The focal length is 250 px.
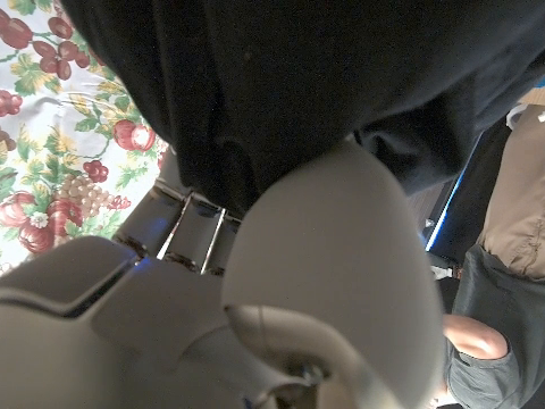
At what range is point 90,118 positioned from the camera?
1.550ft

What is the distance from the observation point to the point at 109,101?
481 mm

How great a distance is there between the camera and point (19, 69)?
0.392 meters

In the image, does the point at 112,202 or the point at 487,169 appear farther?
the point at 487,169

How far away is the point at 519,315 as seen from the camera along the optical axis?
0.961 meters

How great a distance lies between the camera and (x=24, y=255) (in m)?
0.474

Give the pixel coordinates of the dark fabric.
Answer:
[353, 78]

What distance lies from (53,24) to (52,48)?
34 mm

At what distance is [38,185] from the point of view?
0.458 metres

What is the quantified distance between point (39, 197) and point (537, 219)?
4.628 feet

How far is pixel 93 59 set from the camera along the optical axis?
1.490 ft

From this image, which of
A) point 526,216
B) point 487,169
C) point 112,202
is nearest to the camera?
point 112,202

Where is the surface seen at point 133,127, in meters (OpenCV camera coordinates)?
(-0.292, -0.147, 0.510)

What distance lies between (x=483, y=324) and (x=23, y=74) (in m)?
1.463

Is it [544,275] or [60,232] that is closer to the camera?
[60,232]

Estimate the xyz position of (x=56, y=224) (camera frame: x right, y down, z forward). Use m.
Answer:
(-0.442, 0.038, 0.483)

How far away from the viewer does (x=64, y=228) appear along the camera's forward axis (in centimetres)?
48.9

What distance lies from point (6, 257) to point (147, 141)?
33.7 cm
